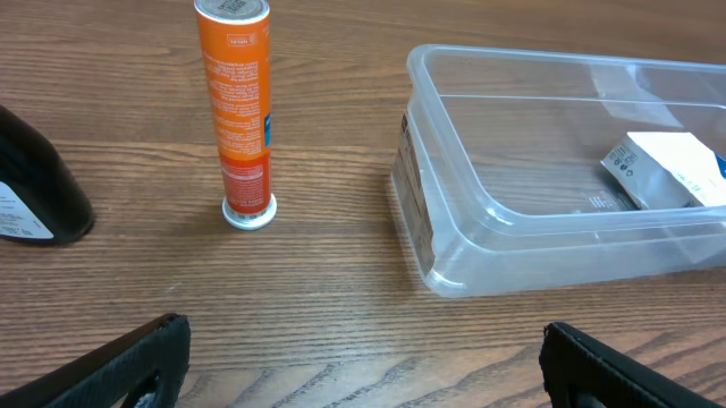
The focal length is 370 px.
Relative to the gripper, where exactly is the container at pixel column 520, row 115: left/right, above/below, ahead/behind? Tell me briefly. Should be 4.6 in to the right, 0.5 in up and 8.1 in forward.
